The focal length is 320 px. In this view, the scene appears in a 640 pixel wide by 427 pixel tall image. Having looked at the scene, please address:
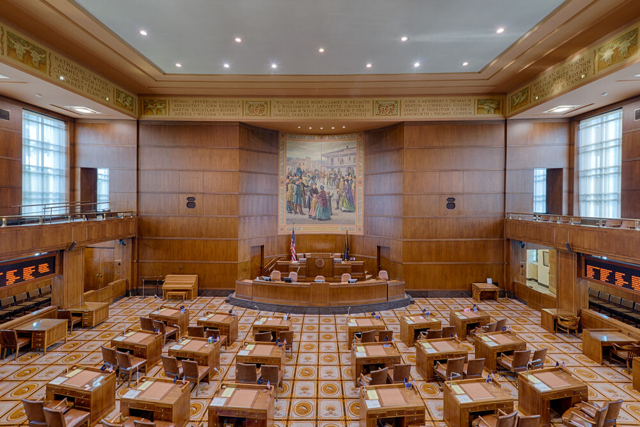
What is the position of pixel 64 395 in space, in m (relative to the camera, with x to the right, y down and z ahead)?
(-4.20, 2.99, 5.33)

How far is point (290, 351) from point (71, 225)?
25.1ft

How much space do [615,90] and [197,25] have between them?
11689 mm

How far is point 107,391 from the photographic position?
5.56 m

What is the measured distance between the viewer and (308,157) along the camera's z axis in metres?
15.5

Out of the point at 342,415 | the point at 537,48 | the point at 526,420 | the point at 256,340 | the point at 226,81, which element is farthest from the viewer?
the point at 226,81

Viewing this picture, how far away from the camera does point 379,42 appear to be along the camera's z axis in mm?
8758

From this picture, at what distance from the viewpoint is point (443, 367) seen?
660 cm

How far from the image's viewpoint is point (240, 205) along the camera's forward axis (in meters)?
13.3

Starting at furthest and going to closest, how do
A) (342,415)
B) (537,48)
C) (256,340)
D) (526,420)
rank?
(537,48) → (256,340) → (342,415) → (526,420)

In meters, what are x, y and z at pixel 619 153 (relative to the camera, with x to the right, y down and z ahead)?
(9.84, -1.97, 10.63)

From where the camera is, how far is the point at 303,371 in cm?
719

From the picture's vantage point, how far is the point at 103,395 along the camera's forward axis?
547 cm

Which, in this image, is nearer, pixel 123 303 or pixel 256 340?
pixel 256 340

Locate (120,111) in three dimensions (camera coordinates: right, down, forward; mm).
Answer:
(-7244, -3697, 11773)

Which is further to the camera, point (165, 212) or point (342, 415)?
point (165, 212)

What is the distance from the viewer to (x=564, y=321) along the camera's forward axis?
9.41 metres

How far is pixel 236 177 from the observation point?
43.1 ft

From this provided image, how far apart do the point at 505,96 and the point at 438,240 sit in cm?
614

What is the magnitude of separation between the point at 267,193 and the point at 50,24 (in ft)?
29.0

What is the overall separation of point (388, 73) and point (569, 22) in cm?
481

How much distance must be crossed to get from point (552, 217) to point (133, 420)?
1244cm

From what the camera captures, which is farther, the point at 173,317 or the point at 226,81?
the point at 226,81
